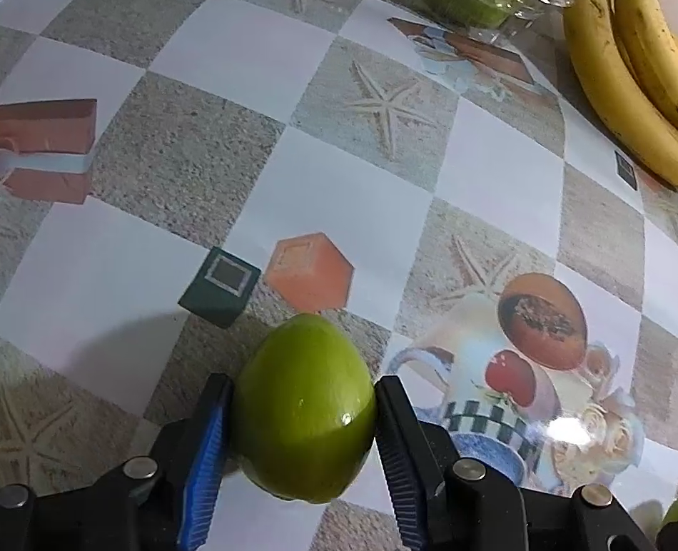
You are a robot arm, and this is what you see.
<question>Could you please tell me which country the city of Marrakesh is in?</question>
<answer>Morocco</answer>
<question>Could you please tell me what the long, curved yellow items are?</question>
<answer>Bananas</answer>
<question>From where this photo was taken, how far away is the table located at (220,139) (centimetres)?</question>
<answer>16.2</answer>
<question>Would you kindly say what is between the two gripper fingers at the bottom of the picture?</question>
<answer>A round green fruit</answer>
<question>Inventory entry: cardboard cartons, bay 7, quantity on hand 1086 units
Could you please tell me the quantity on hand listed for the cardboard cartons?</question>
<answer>1086 units</answer>
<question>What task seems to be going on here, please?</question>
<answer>Grasping an object with a gripper</answer>
